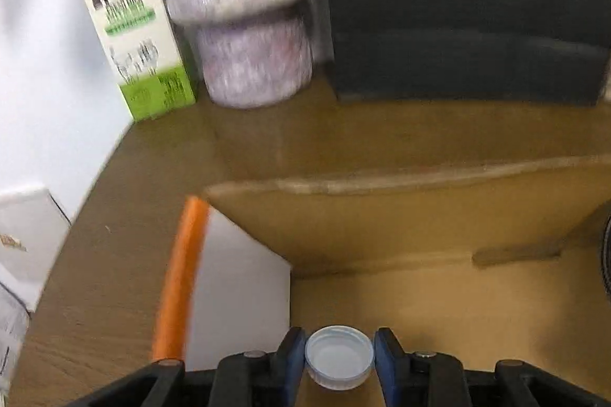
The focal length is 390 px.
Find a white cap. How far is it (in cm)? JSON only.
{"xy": [338, 363], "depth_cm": 14.1}
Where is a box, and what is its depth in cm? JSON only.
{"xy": [396, 226], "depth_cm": 18.6}
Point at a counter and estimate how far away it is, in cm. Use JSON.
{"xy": [134, 184], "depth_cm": 29.8}
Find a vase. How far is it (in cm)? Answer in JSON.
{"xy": [249, 21], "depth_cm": 28.2}
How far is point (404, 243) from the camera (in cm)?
19.7
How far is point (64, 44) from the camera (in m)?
0.38
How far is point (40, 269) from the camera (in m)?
0.80
